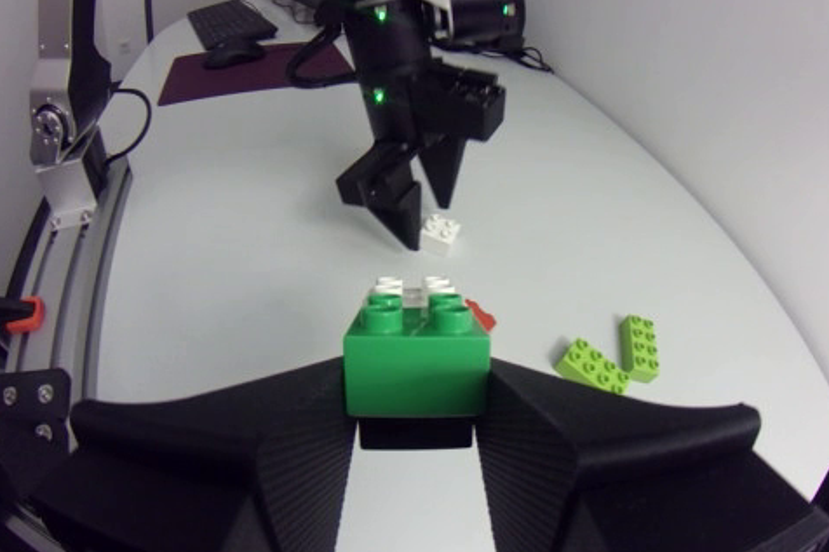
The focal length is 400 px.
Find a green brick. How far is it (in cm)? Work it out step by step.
Position in the image: (415, 349)
Opposite edges: (343, 356), (488, 356)
Span in the image = 488 − 343 = 145 px
Actual span ≈ 3.2 cm
Distance from the camera = focal length × actual span ÷ span in the image = 400 × 3.2 ÷ 145 = 8.8 cm
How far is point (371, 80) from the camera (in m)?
0.250
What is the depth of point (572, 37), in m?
0.813
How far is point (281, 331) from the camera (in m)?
0.291
